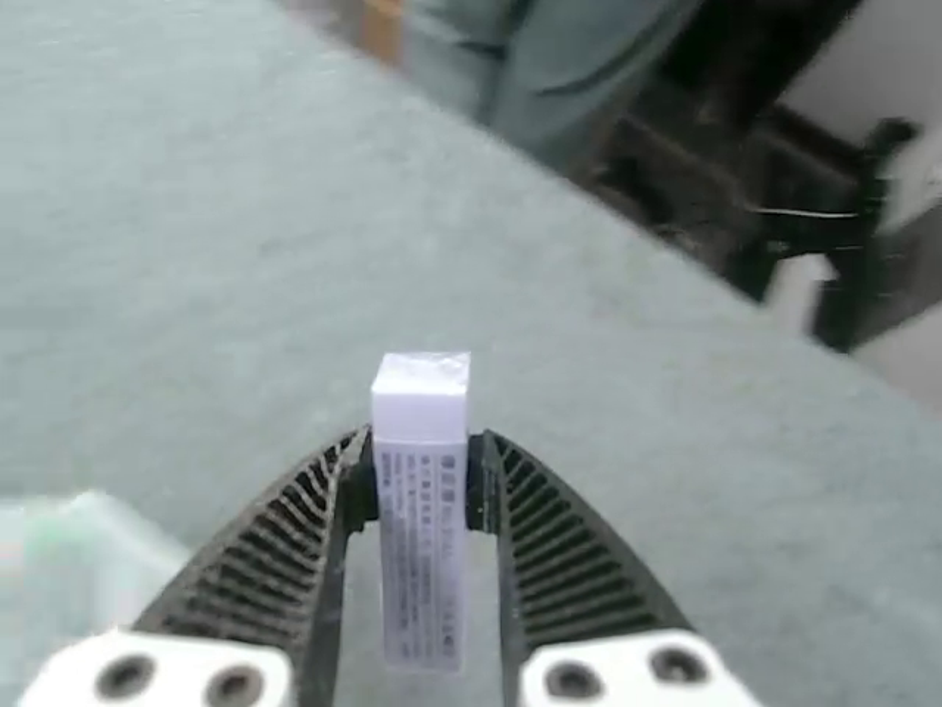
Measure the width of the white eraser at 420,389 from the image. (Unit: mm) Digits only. 17
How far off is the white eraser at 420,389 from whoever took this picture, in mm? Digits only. 126
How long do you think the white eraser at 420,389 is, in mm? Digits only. 71
